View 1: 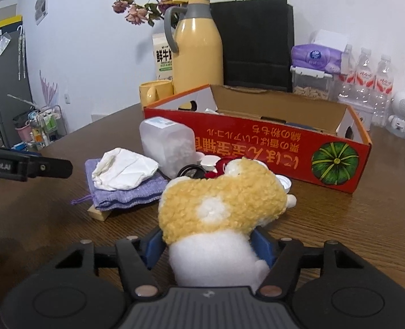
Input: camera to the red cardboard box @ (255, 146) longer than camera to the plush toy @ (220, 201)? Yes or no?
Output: Yes.
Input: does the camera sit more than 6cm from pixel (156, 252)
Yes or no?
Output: Yes.
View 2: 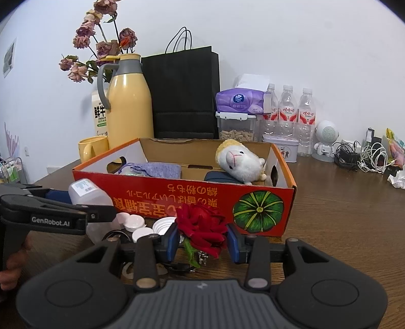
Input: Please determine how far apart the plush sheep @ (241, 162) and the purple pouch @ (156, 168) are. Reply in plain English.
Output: Around 14.3cm.
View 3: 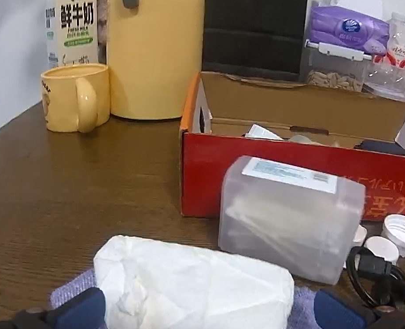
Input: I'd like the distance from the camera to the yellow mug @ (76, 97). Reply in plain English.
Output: About 36.4cm.
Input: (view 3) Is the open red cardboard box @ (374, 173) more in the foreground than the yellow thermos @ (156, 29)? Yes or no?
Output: Yes.
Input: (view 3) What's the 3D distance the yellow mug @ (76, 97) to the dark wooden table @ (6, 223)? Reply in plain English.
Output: Approximately 17.9cm.
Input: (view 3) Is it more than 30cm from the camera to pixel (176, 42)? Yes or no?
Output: Yes.
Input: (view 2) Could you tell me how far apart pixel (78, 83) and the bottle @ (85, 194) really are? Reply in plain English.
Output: About 88.9cm apart.
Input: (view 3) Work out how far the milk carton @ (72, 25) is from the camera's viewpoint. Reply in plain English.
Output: I'd say 47.2cm.
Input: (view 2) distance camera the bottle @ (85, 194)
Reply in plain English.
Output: About 19.0cm.
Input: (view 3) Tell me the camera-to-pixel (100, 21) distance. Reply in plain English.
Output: Pixel (100, 21) sits about 50.7cm away.
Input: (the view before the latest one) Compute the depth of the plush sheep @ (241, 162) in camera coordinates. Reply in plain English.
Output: Looks like 27.5cm.
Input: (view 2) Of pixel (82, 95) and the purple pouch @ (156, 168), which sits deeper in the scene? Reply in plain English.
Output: Pixel (82, 95) is more distant.
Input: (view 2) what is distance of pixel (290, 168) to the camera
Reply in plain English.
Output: 45.1cm from the camera.
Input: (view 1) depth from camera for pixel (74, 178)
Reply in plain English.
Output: It's about 29.0cm away.
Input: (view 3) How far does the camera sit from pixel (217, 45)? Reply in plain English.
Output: I'd estimate 54.4cm.
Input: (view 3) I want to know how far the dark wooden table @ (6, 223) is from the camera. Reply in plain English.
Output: It's roughly 23.7cm from the lens.
